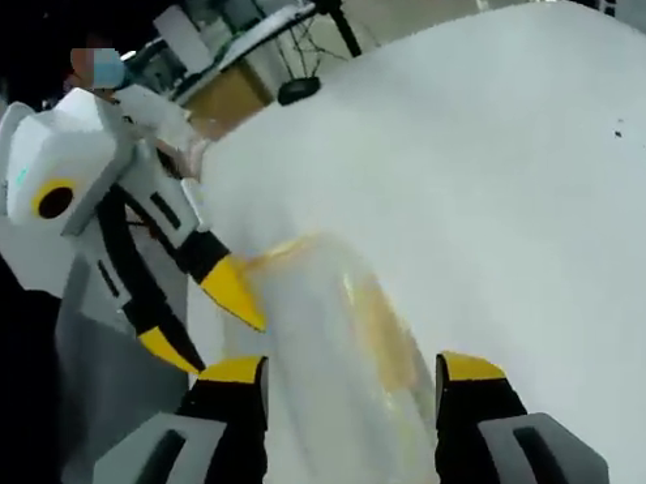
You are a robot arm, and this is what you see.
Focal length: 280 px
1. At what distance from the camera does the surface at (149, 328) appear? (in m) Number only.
0.15
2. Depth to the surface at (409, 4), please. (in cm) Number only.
281
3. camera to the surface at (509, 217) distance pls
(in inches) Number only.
8
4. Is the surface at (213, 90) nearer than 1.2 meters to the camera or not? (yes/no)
No.
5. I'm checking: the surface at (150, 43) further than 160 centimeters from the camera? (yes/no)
Yes.
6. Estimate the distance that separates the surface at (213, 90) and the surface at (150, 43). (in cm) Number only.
352
